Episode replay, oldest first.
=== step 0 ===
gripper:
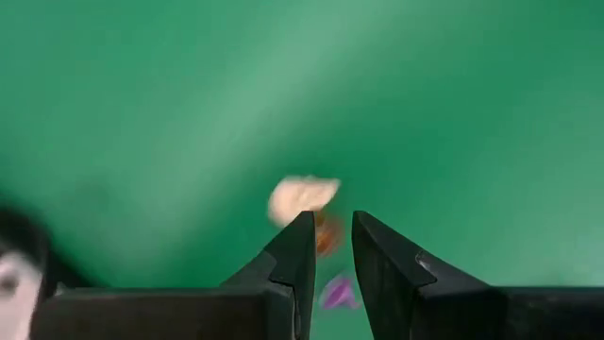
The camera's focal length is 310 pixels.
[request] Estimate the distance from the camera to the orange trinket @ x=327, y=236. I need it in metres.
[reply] 0.14
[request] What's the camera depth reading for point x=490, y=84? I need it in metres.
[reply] 0.16
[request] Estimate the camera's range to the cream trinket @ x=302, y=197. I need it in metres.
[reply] 0.14
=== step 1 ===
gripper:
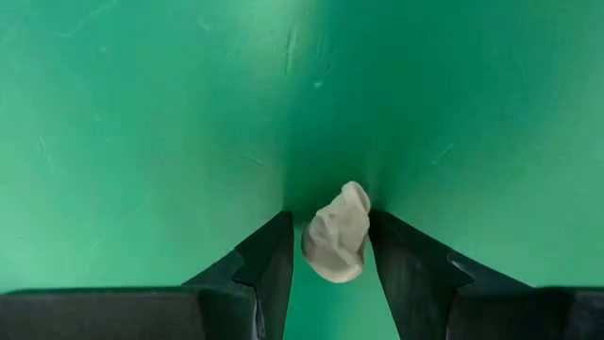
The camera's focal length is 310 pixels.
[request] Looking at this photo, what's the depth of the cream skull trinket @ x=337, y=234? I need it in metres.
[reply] 0.10
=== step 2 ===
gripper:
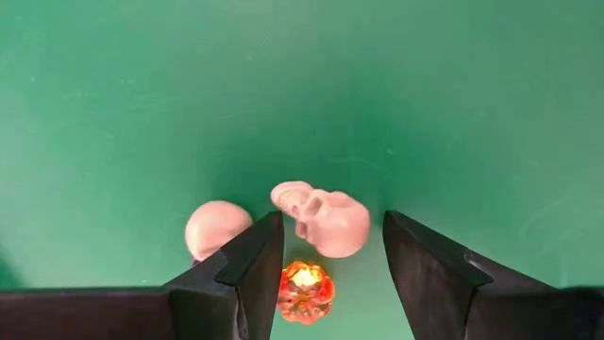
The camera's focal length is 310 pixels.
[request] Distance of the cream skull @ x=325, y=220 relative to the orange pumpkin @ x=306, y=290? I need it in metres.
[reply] 0.03
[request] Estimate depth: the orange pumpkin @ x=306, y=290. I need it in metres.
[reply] 0.11
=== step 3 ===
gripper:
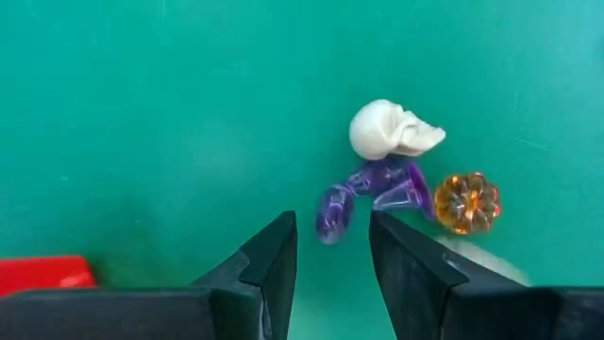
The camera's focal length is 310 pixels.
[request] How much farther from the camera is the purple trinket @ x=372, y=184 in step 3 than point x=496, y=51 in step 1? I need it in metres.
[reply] 0.03
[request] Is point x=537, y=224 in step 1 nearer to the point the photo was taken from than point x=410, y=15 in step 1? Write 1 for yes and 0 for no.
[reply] 0
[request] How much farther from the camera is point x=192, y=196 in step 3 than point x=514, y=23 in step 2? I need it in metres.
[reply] 0.04
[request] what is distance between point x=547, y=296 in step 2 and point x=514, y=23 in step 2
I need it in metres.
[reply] 0.08
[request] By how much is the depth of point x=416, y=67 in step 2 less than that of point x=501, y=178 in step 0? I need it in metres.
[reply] 0.07
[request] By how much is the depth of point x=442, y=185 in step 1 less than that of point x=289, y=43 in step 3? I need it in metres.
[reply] 0.02
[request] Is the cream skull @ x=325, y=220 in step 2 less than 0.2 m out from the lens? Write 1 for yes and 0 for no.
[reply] 1
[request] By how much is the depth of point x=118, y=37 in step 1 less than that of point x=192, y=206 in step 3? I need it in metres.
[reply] 0.04
